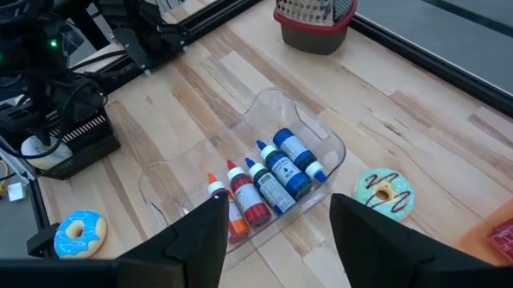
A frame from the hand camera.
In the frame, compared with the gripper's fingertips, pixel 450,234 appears lower.
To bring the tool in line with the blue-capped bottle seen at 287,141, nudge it right.
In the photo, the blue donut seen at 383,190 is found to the right of the gripper.
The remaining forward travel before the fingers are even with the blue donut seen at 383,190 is 26.5 centimetres.
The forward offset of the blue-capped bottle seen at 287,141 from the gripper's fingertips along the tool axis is 34.4 centimetres.
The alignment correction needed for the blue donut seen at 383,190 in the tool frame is 17.6 centimetres right and 13.3 centimetres down.
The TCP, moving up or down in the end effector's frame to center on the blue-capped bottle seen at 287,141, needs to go 8.4 centimetres down.
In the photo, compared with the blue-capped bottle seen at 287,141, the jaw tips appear lower.
